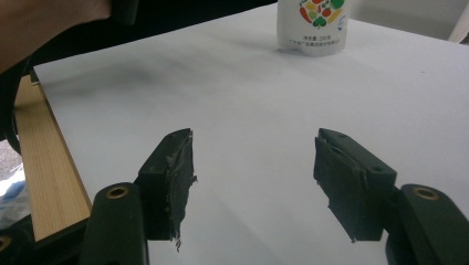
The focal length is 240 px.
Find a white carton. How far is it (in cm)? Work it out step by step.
Location: (313, 25)
Opposite edges: (277, 28), (346, 28)
Span in the image = 346 - 277 = 69 px
True span ≈ 9.3 cm
Distance from the camera = focal length × true span / span in the image = 240 × 9.3 / 69 = 32.3 cm
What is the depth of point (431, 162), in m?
0.191
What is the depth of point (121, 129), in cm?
23.3
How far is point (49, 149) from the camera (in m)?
0.231
